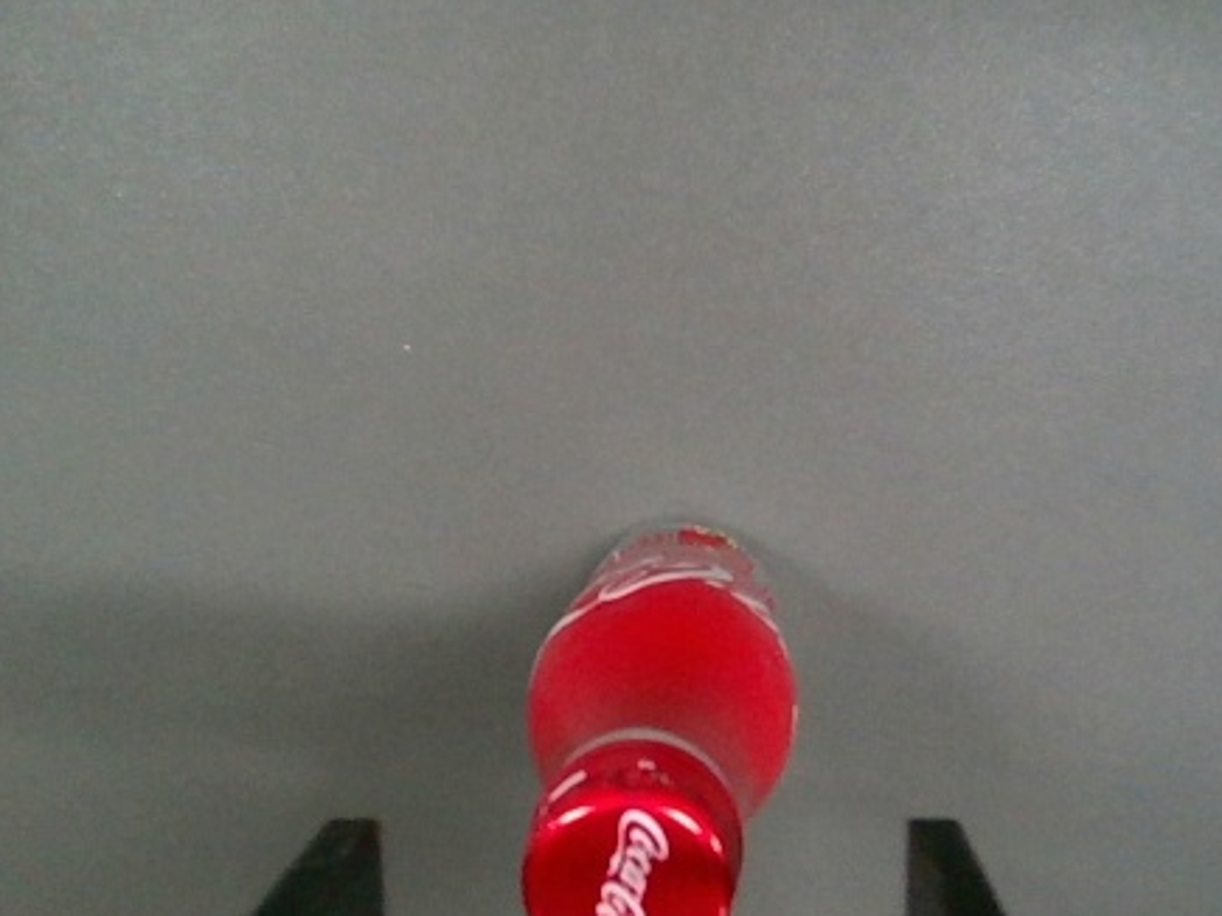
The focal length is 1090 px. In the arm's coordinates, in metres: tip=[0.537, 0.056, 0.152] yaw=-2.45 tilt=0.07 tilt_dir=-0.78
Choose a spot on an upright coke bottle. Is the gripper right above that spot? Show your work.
Upright coke bottle: pixel (650, 779)
Spot straight below the gripper: (630, 854)
Offset right in the picture ≈ 0.003 m
Offset up in the picture ≈ 0.012 m
Picture right, in the arm's axes = (cos(yaw), sin(yaw)) = (cos(-2.45), sin(-2.45)) = (-0.770, -0.638)
Picture up, in the arm's axes = (-sin(yaw), cos(yaw)) = (0.638, -0.770)
Move = offset right * picture right + offset up * picture up = 0.003 * (-0.770, -0.638) + 0.012 * (0.638, -0.770) = (0.005, -0.011) m
New position = tip + move = (0.537, 0.056) + (0.005, -0.011) = (0.542, 0.045) m
Length of the move = sqrt(0.005^2 + (-0.011)^2) = 0.012 m
Lined up (within 0.02 m)? 0.012 < 0.02, so yes
